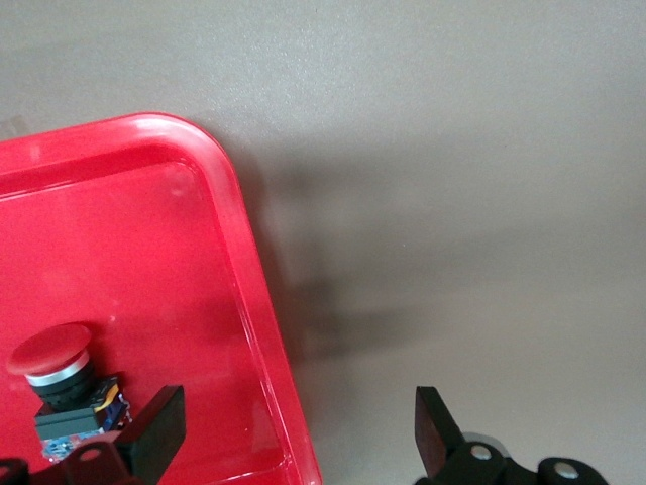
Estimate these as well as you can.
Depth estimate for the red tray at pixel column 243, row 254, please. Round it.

8 inches

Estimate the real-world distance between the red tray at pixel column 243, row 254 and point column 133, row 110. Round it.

4 inches

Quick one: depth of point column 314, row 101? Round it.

8 inches

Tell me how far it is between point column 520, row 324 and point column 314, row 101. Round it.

8 inches

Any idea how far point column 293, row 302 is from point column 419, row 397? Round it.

4 inches

